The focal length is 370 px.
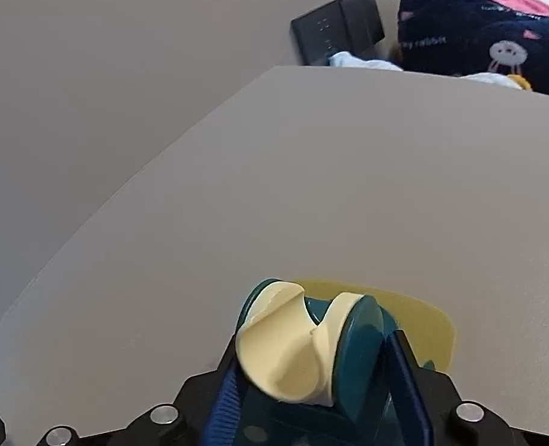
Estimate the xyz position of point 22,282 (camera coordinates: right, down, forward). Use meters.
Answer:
(-0.204, 0.042, 0.243)

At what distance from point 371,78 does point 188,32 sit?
165 mm

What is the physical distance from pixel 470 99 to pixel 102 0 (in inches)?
11.18

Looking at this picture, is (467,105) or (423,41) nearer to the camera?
(467,105)

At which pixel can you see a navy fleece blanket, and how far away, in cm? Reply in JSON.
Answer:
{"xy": [498, 35], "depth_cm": 33.6}

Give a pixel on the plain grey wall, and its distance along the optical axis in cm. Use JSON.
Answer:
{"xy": [48, 29], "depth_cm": 20.4}

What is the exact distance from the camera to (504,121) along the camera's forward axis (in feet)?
0.640

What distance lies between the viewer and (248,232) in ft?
0.649

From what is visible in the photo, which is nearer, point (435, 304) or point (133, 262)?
point (435, 304)

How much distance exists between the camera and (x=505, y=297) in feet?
0.398

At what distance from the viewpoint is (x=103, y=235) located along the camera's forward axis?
9.94 inches

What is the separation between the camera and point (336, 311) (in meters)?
0.097

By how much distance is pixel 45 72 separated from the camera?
215 mm

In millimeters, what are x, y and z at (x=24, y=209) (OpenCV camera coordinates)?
(-191, -14, 234)

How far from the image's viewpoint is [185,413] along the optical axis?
0.077 metres

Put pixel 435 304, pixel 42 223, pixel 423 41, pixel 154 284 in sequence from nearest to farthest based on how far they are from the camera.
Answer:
1. pixel 435 304
2. pixel 154 284
3. pixel 42 223
4. pixel 423 41

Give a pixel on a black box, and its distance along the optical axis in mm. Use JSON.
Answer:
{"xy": [336, 26], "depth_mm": 412}

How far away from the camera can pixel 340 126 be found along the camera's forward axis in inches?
9.58

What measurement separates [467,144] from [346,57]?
28.1 centimetres

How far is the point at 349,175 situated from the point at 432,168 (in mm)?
47
